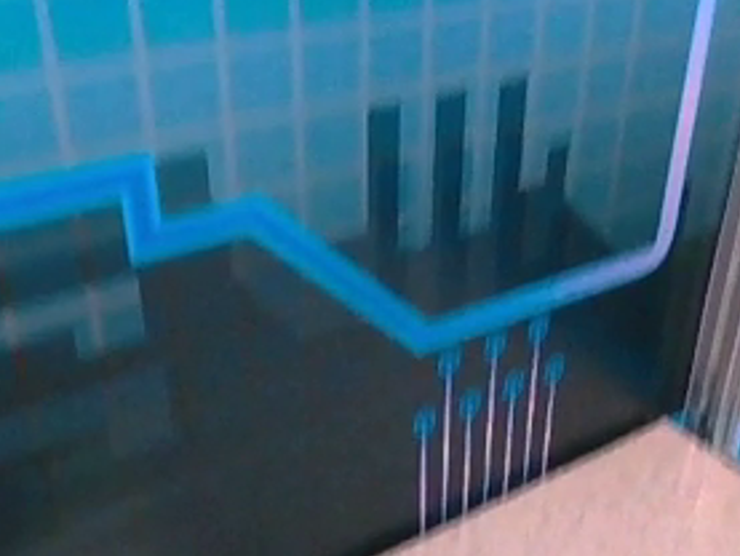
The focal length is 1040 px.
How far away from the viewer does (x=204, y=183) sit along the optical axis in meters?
0.50

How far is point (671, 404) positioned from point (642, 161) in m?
0.23

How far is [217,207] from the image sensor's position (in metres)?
0.51

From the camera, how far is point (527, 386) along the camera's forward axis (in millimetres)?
693

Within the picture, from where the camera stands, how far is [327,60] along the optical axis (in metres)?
0.51

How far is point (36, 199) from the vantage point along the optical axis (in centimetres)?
45.5

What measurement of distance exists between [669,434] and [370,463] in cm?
27.2

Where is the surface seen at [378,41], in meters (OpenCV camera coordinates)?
(0.005, -0.113, 0.521)

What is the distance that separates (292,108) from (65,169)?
0.11 meters

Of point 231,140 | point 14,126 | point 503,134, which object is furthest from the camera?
point 503,134

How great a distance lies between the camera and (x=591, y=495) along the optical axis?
0.71 m

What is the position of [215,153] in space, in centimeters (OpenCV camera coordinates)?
(-7.0, -5.6, 49.5)

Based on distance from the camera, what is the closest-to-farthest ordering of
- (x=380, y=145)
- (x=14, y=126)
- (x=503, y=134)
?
(x=14, y=126) < (x=380, y=145) < (x=503, y=134)

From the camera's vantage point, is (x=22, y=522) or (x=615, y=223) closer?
(x=22, y=522)

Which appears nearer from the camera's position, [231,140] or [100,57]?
[100,57]

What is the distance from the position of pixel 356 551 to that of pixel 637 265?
0.27m

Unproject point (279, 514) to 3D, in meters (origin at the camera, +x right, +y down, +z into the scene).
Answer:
(-0.053, 0.139, 0.607)

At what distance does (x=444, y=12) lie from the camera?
0.54 m

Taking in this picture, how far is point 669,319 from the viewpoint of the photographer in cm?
75.7

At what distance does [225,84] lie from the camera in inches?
19.07

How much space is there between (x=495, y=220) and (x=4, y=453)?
297 millimetres

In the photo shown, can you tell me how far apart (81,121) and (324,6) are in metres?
0.12

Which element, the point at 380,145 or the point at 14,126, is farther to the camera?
the point at 380,145
